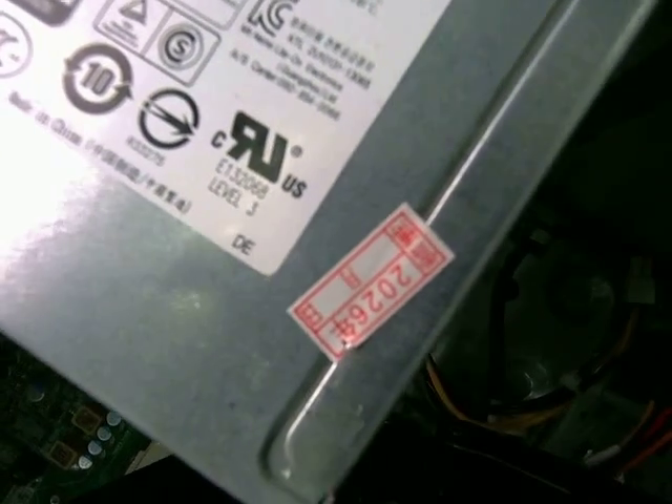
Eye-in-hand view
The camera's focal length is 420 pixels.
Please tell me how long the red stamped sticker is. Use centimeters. 1.5 centimeters
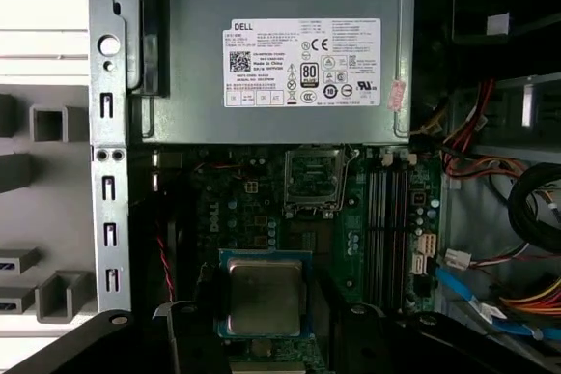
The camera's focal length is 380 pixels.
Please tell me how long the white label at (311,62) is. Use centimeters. 7.7 centimeters
